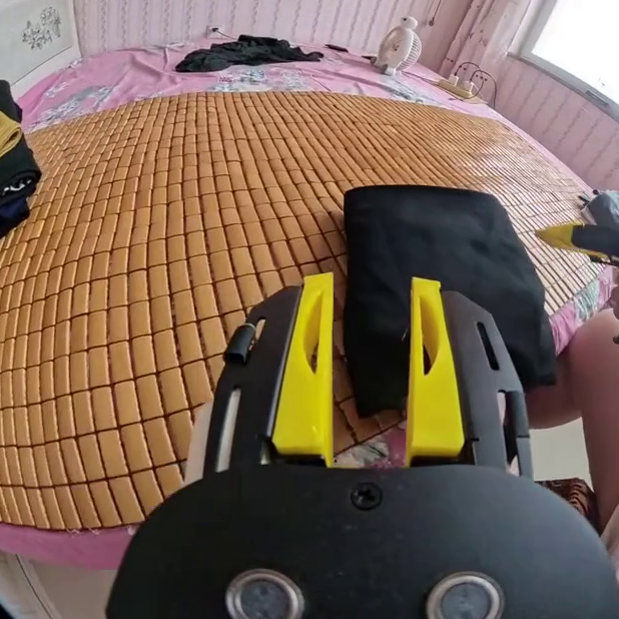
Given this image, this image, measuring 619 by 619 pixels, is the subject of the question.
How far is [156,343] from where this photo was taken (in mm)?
299

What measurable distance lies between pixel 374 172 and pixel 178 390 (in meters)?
0.53

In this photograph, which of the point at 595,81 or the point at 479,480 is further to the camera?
the point at 595,81

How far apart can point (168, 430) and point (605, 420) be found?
0.56m

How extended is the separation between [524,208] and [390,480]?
2.604 feet

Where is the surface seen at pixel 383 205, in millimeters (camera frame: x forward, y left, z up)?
(359, -98, 141)

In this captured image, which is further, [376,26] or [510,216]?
[376,26]

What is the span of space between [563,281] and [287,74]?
3.847ft

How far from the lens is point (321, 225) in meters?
0.42

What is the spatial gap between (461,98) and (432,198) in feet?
4.76

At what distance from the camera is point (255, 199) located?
1.447ft

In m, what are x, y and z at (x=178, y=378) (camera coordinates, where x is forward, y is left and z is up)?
(0.283, 0.138, -0.072)

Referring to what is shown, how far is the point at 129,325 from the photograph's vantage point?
1.003 ft

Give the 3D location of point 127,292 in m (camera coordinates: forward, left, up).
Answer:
(0.326, 0.231, 0.014)

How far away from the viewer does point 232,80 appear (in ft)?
2.57

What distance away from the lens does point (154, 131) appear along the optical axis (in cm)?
54.4

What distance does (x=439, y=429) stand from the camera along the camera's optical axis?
6.3 centimetres

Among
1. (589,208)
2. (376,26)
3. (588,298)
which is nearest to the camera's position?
(588,298)

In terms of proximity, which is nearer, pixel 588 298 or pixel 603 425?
pixel 603 425

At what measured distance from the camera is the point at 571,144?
3.716 feet

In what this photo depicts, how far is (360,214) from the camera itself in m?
0.36

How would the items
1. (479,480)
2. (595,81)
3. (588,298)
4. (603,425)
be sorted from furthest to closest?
(595,81) → (588,298) → (603,425) → (479,480)

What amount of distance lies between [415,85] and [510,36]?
1.34m
